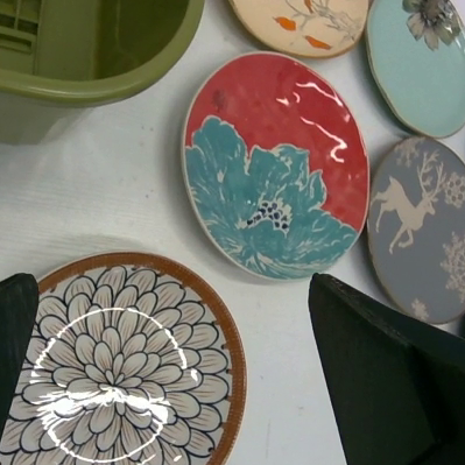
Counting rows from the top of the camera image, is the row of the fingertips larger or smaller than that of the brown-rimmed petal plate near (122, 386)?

smaller

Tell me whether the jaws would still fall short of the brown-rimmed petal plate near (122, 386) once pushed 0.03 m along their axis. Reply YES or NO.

YES

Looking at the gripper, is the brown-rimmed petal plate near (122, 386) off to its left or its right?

left

